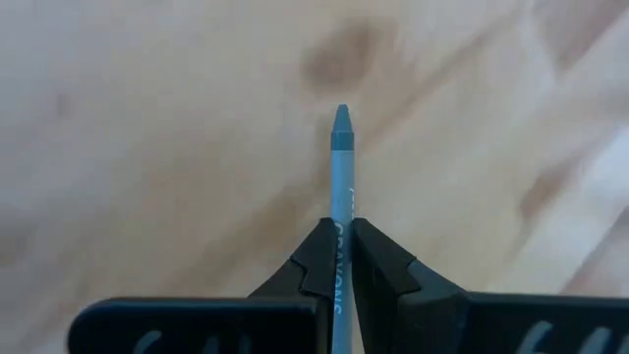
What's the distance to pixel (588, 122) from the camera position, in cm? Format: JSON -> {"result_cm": 16.5}
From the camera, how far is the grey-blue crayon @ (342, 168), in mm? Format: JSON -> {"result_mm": 107}
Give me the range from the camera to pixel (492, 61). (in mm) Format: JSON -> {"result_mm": 141}
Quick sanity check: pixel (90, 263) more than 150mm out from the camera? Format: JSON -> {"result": false}
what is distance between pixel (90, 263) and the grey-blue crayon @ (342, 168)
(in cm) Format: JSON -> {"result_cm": 8.0}
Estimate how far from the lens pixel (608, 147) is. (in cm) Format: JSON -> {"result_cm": 17.1}
